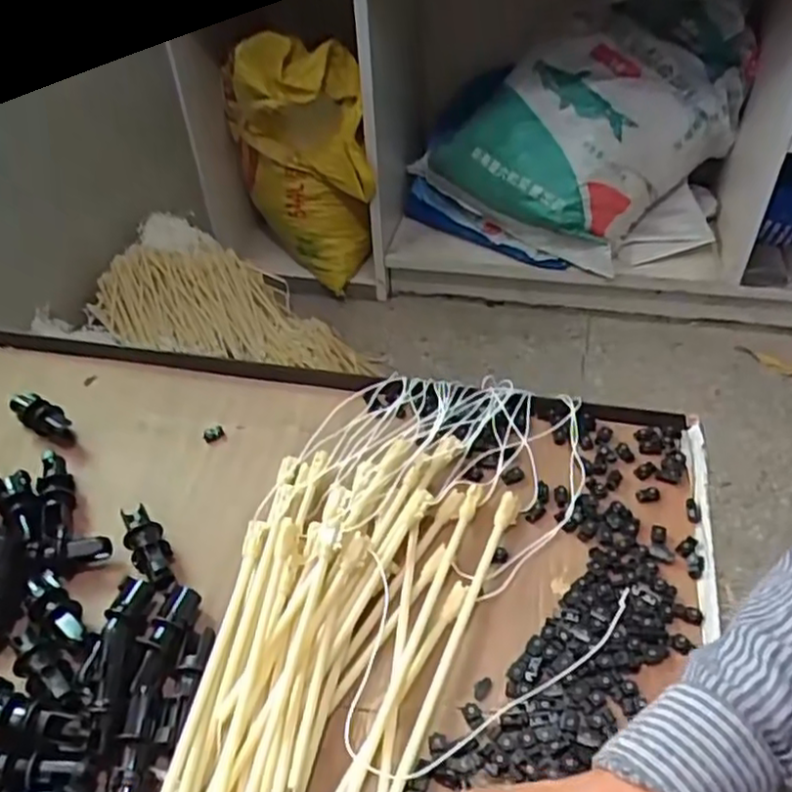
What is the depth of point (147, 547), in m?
0.451
